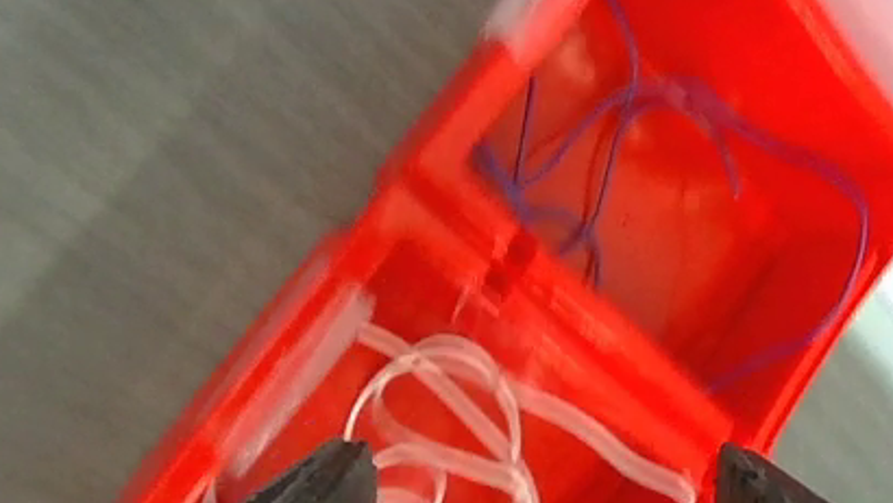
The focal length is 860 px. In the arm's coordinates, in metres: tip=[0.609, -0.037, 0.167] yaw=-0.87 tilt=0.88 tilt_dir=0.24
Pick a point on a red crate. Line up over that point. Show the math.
Red crate: at (717, 273)
Where the gripper would land: (338, 374)
Error right in the image ≈ 0.148 m
Error up in the image ≈ 0.030 m
Image right, in the arm's axes = (cos(yaw), sin(yaw)) = (cos(-0.87), sin(-0.87)) = (0.645, -0.764)
Image up, in the arm's axes = (-sin(yaw), cos(yaw)) = (0.764, 0.645)
Move = error right · image right + error up · image up = 0.148 · (0.645, -0.764) + 0.030 · (0.764, 0.645) = (0.118, -0.094) m
Goal = tip + move = (0.609, -0.037) + (0.118, -0.094) = (0.727, -0.131) m
Length of the move = √(0.118² + (-0.094)²) = 0.151 m
Already lined up (within 0.02 m)? 0.151 ≥ 0.02, so no
